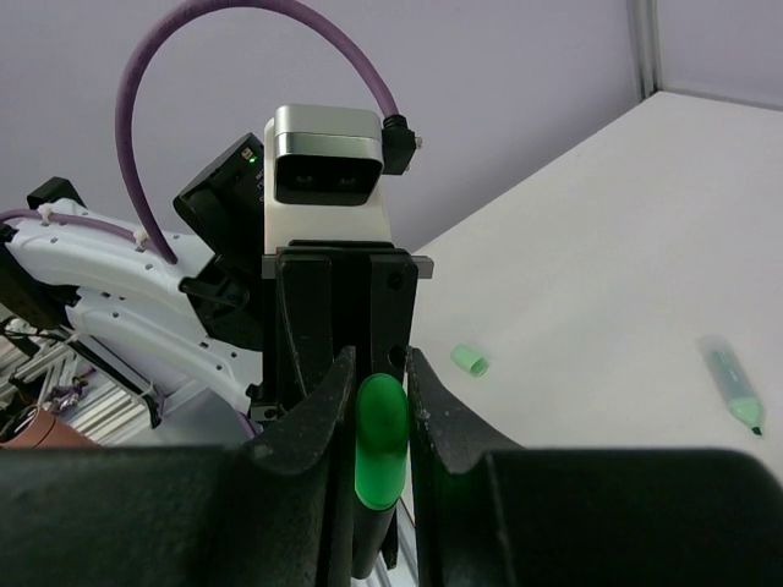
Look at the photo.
**Determine whether the pale green cap at (469,360) or the bright green cap at (381,440) is closer to the camera.**
The bright green cap

**What's the pale green pen at (732,383)'s width in cm?**
2.6 cm

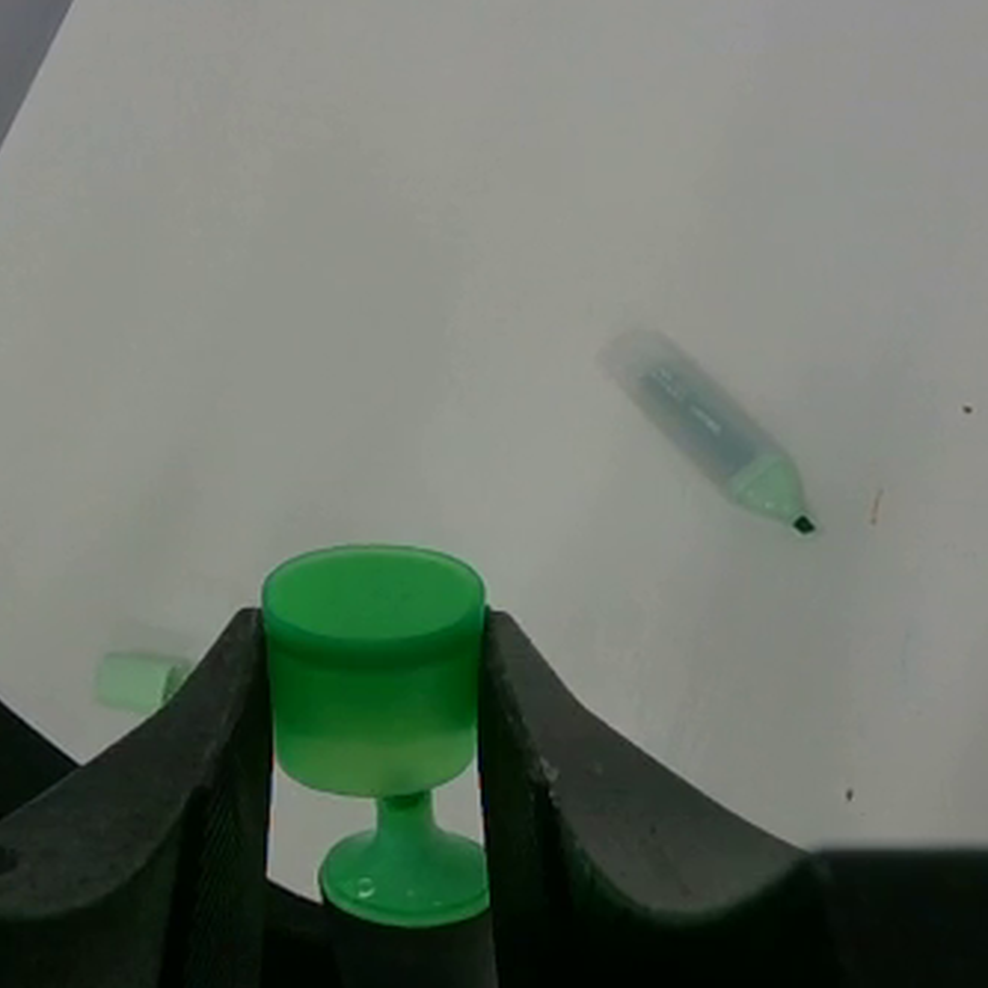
**Determine whether the bright green cap at (375,666) or the pale green pen at (704,428) is closer to the camera.**
The bright green cap

